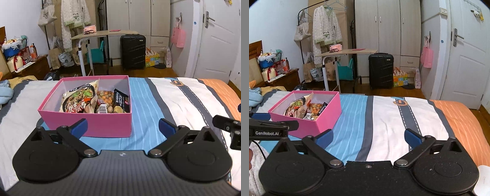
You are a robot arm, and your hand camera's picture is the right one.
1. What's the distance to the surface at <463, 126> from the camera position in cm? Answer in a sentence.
I'd estimate 34.7 centimeters.
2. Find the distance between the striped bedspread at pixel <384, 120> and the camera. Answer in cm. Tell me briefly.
Close to 44.2 centimeters.
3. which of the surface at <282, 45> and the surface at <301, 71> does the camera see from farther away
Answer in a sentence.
I think the surface at <301, 71>.
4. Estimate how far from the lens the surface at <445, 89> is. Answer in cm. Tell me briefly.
Depth: 115.1 centimeters.
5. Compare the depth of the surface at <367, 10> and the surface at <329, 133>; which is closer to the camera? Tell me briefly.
Going with the surface at <329, 133>.
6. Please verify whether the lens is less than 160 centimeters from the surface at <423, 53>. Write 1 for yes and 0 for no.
1
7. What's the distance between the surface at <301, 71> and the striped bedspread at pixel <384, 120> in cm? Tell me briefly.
Best guess: 187.3 centimeters.
